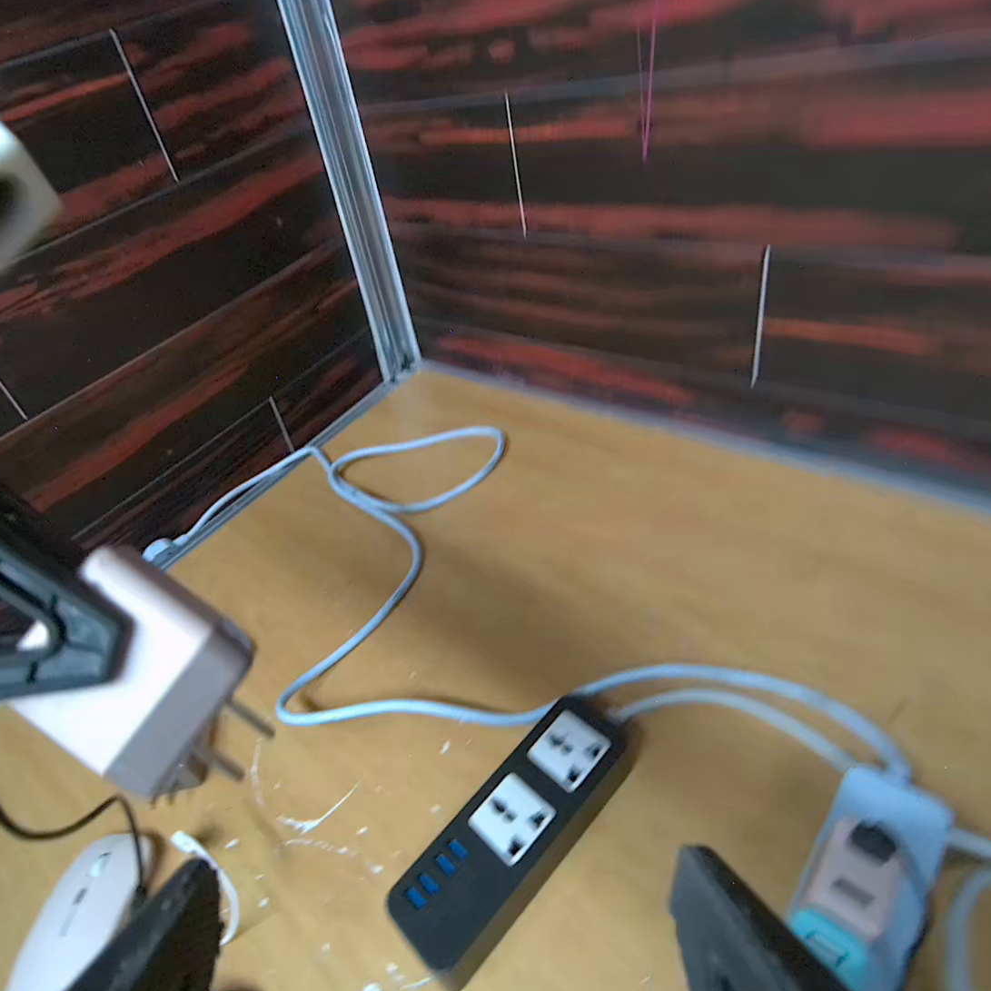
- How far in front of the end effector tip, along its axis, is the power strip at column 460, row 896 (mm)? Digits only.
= 141
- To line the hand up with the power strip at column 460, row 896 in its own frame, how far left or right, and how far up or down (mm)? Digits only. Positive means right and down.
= 9, 205
